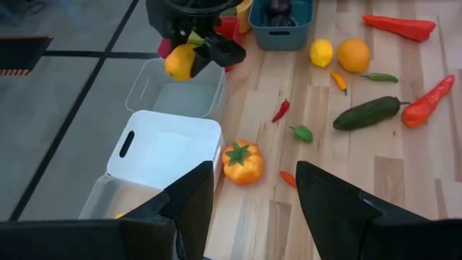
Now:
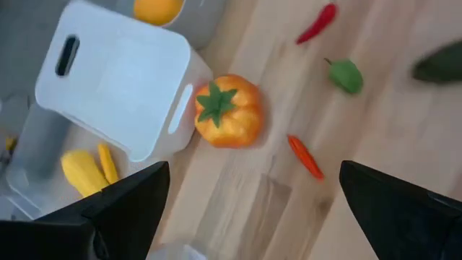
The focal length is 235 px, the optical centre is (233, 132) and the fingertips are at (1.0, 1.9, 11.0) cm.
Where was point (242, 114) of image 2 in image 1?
[255, 157]
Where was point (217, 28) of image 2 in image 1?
[223, 119]
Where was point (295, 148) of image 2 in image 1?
[286, 178]
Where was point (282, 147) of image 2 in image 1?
[278, 180]
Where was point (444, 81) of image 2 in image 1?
[352, 129]
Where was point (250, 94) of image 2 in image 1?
[256, 147]
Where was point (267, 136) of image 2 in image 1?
[267, 175]
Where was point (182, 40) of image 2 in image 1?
[215, 123]
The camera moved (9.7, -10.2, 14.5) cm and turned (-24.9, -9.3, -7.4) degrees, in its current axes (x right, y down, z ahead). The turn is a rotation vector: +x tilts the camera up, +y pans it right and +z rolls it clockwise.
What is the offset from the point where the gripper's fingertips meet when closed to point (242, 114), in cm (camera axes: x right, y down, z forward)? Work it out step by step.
Same point in image 1: (255, 157)
Lens distortion: small
Corrected for the turn = (255, 157) rotated by (24.9, 9.3, 7.4) degrees = (300, 57)
Shift in x = 300 - 242 = 58 px
Pixels from centre = 300 - 233 = 67 px
Depth = (focal length · move right - pixels from centre · move ahead) / shift = (235 · 9.7 - 67 · 14.5) / 58 = (2279.5 - 971.5) / 58 = 1308 / 58 = 22.6 cm
Right of the camera = (x - centre x) · depth / focal length = (242 - 233) · 22.6 / 235 = 0.9 cm
Down from the camera = (y - centre y) · depth / focal length = (114 - 132) · 22.6 / 235 = -1.7 cm
From the fingertips = (right, down, depth) - fingertips = (0.9, -1.7, 22.6) - (1.0, 1.9, 11.0) = (-0.1, -3.6, 11.6) cm
Between the fingers? no
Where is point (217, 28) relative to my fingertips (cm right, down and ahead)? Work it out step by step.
Same point in image 1: (223, 119)
Lens distortion: small
Corrected for the turn = (223, 119) rotated by (24.9, 9.3, 7.4) degrees = (272, 8)
Shift in x = 272 - 217 = 55 px
Pixels from centre = 272 - 233 = 39 px
Depth = (focal length · move right - pixels from centre · move ahead) / shift = (235 · 9.7 - 39 · 14.5) / 55 = (2279.5 - 565.5) / 55 = 1714 / 55 = 31.2 cm
Right of the camera = (x - centre x) · depth / focal length = (217 - 233) · 31.2 / 235 = -2.1 cm
Down from the camera = (y - centre y) · depth / focal length = (28 - 132) · 31.2 / 235 = -13.8 cm
From the fingertips = (right, down, depth) - fingertips = (-2.1, -13.8, 31.2) - (1.0, 1.9, 11.0) = (-3.1, -15.7, 20.2) cm
Between the fingers? no
